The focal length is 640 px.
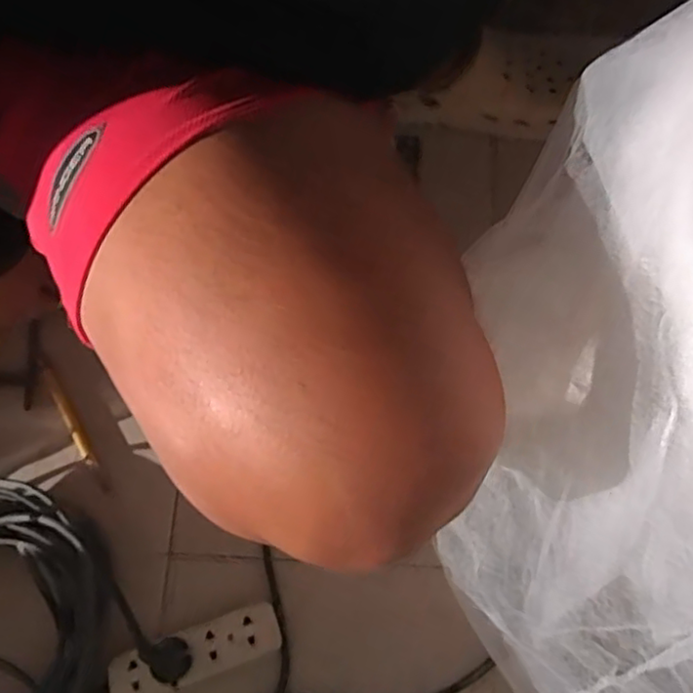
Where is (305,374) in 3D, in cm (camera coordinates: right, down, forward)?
(-1.4, 0.9, 21.5)

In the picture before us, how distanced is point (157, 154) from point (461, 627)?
459mm

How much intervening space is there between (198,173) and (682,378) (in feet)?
0.661

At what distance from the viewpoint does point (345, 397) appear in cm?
21.1

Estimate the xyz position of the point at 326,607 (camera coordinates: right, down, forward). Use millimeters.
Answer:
(-17, 230, 571)

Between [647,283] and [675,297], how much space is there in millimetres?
13

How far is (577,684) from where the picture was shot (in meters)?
0.355

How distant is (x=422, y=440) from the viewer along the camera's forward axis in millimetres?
213

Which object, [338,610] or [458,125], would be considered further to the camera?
[458,125]

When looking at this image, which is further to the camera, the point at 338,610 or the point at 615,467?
the point at 338,610

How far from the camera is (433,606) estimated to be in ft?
1.808

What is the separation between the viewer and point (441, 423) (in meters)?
0.218

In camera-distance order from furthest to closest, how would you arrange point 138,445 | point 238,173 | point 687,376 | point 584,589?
1. point 138,445
2. point 584,589
3. point 238,173
4. point 687,376

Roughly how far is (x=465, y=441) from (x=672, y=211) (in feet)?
0.378

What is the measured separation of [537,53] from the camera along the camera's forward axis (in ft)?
2.155

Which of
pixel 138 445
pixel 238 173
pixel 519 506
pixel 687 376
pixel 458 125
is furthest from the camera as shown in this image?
pixel 458 125

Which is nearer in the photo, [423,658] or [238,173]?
[238,173]

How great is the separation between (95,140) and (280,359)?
0.159 meters

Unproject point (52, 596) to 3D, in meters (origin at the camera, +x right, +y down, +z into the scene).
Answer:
(-0.250, 0.213, 0.559)

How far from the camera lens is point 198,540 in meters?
0.606

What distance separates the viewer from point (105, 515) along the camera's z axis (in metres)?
0.617

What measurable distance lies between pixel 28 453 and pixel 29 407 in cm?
4.4

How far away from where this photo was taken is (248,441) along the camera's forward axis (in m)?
0.220
